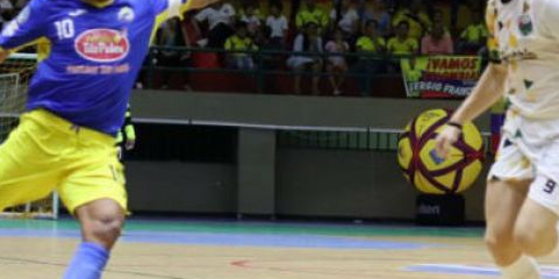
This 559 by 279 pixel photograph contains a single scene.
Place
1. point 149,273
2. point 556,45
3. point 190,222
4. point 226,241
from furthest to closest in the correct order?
1. point 190,222
2. point 226,241
3. point 149,273
4. point 556,45

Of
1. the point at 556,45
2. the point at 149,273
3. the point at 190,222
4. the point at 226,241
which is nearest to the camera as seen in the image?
the point at 556,45

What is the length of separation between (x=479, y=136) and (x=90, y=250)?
20.7 m

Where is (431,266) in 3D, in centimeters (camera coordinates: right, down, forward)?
(145, 122, 1749)

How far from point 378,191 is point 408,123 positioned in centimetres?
160

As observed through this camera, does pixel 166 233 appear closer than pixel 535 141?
No

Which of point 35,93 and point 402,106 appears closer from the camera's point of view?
point 35,93

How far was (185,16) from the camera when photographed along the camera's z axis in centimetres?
2962

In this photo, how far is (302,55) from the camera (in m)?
29.0

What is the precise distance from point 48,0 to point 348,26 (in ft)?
68.9

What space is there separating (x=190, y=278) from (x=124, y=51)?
5.55 meters

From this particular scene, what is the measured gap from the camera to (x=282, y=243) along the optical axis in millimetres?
21892

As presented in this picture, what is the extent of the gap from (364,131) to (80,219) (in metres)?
20.9

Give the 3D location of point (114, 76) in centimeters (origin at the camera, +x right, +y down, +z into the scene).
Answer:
(-83, -32, 918)

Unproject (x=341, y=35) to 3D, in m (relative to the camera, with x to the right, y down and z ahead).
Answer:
(1.01, -1.70, 29.88)

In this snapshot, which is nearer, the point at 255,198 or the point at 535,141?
the point at 535,141

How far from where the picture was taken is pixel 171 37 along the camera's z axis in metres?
29.7

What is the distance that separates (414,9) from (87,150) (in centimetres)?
2157

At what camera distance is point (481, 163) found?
2968cm

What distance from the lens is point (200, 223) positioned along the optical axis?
27.5 meters

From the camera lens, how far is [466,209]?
1211 inches

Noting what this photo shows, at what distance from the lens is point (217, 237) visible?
22.8 meters

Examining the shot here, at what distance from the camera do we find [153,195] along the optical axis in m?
30.0
